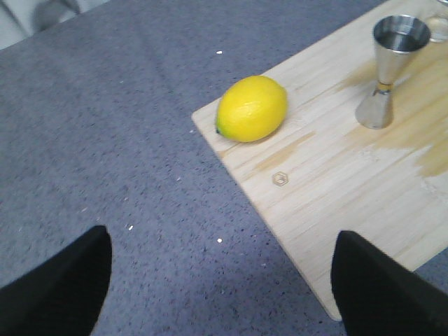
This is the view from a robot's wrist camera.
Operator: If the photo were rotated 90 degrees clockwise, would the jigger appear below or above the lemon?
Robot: below
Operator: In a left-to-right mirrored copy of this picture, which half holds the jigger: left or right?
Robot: left
